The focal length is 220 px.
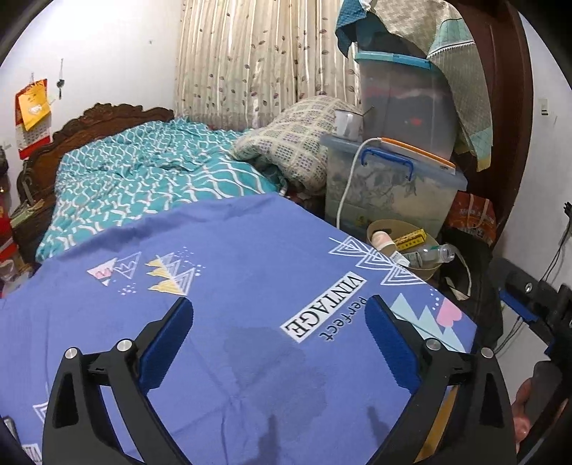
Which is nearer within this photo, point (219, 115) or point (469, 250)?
point (469, 250)

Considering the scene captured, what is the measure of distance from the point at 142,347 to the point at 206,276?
297mm

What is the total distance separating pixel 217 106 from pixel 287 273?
5.777 ft

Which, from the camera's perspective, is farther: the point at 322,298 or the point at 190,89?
the point at 190,89

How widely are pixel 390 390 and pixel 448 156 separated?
608 millimetres

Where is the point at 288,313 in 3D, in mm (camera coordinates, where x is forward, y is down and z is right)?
(295, 100, 11)

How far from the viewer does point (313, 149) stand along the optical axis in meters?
0.686

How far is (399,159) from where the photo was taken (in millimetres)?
463

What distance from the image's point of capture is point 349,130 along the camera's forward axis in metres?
0.536

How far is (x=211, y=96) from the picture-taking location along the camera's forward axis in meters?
1.532

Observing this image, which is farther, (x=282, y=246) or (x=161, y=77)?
(x=161, y=77)

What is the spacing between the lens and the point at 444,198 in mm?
465

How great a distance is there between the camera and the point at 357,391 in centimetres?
19.5

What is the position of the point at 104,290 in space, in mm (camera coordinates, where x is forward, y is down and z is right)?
(299, 90, -322)

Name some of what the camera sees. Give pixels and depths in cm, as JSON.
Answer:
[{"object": "blue cloth", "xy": [232, 258], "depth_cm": 39.7}]

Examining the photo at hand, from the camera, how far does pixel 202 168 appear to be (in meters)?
0.866

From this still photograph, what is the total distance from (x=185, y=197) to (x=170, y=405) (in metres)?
0.564

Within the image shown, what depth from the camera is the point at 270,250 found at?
420 millimetres
